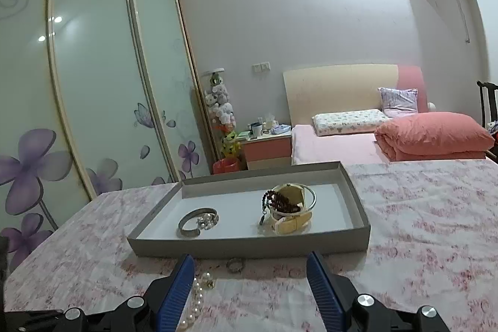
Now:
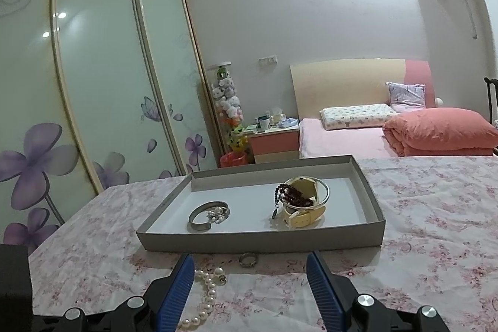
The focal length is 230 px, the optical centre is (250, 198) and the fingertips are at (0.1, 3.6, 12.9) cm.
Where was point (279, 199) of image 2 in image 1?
[266, 206]
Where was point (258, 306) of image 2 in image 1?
[244, 310]
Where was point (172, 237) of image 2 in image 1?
[162, 243]
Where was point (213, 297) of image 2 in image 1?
[200, 301]
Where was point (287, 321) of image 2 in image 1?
[273, 325]
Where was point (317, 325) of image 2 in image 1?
[302, 328]
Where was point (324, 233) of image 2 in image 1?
[310, 238]
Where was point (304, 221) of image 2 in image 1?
[291, 227]
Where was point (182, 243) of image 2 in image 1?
[171, 249]
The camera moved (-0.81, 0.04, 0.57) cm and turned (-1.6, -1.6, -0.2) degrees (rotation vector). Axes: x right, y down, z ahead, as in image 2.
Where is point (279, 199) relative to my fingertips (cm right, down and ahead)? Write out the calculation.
Match in image 1: (266, 206)
Lens distortion: small
Without the rotation = (266, 206) rotated by (1.6, 1.6, 0.2) degrees = (272, 200)
Shift in x = 272 - 279 = -7 px, too small to triangulate
Depth: about 31.1 cm
Right of the camera = (x - centre x) * depth / focal length = (279 - 250) * 31.1 / 230 = 3.9 cm
Down from the camera = (y - centre y) * depth / focal length = (199 - 198) * 31.1 / 230 = 0.1 cm
Offset = (right, down, depth) - fingertips = (3.9, 0.1, 31.1) - (0.1, 3.6, 12.9) = (3.8, -3.5, 18.2) cm
Between the fingers? no
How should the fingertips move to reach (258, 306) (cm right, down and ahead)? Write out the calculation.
Match in image 1: (244, 310)
Lens distortion: small
Without the rotation = (244, 310) rotated by (1.6, 1.6, 0.2) degrees = (250, 302)
Shift in x = 250 - 258 = -8 px, too small to triangulate
Depth: about 20.2 cm
Right of the camera: about 0.7 cm
Down from the camera: about 10.3 cm
Offset = (right, down, depth) - fingertips = (0.7, 10.3, 20.2) - (0.1, 3.6, 12.9) = (0.6, 6.7, 7.3) cm
Between the fingers? no
